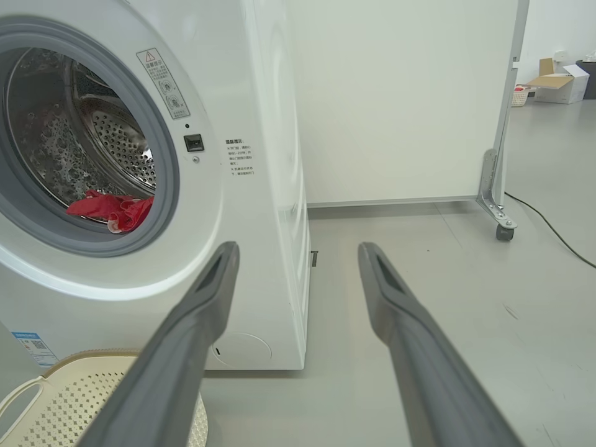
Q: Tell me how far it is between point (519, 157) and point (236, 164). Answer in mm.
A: 1664
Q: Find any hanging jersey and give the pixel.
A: No hanging jersey in view
